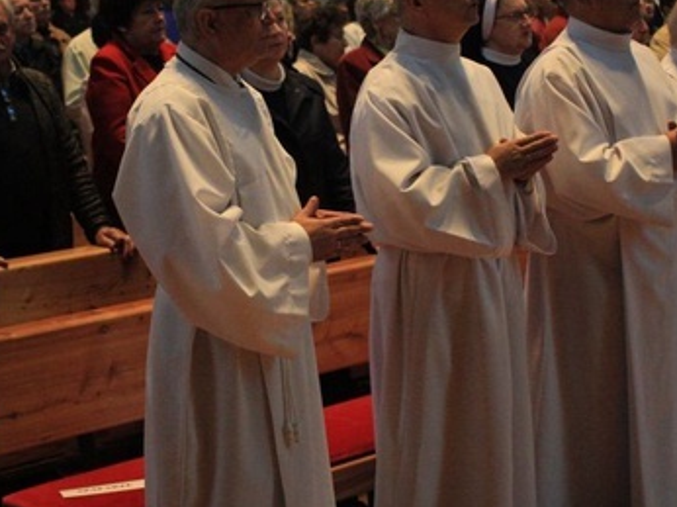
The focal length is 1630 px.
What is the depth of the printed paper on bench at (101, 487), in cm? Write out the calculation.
Edges: (59, 495), (145, 483)
Physical span ≈ 22.5 cm
Apparent span = √((145 - 59)² + (495 - 483)²) = 87 px
Depth = focal length · physical span / apparent span = 1630 · 22.5 / 87 = 421.6 cm
